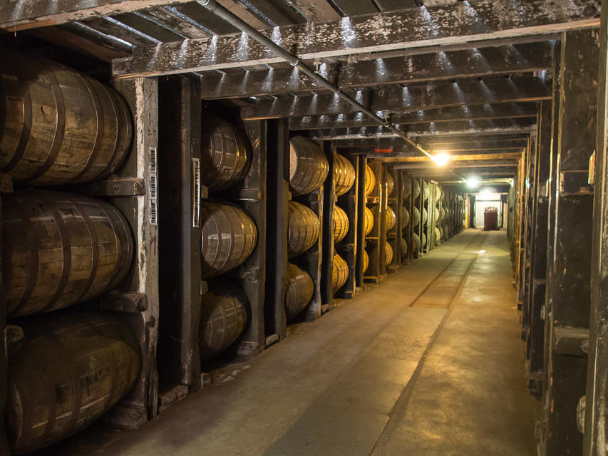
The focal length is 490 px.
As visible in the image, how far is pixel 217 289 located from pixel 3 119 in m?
3.22

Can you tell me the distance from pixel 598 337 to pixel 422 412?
10.2 ft

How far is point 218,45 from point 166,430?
9.90ft

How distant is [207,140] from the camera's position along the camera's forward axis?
5.06 metres

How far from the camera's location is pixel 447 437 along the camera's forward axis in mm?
3862

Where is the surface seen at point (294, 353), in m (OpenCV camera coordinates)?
(-0.11, 1.52, 5.93)

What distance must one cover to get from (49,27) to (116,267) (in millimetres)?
1764

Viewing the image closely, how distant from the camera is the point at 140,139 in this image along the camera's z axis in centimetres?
394

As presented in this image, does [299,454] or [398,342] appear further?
[398,342]

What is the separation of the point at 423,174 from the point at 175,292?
11796 millimetres

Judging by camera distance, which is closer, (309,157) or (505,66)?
(505,66)

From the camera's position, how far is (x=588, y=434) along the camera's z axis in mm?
1556

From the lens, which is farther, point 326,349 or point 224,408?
point 326,349

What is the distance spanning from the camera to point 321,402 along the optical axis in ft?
14.7

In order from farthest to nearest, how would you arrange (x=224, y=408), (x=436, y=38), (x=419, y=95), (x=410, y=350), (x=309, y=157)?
1. (x=309, y=157)
2. (x=410, y=350)
3. (x=419, y=95)
4. (x=224, y=408)
5. (x=436, y=38)

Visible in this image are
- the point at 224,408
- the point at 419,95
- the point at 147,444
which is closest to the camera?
the point at 147,444

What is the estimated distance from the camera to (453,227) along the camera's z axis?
28.6 meters

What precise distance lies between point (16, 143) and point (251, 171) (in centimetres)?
317

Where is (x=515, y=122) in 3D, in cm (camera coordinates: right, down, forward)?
(290, -144, 686)

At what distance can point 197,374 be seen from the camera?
4714mm

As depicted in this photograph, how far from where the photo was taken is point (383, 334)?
6.82 metres

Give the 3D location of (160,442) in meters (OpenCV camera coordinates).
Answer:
(-1.09, 1.62, 3.67)

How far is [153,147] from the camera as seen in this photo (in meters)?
4.00
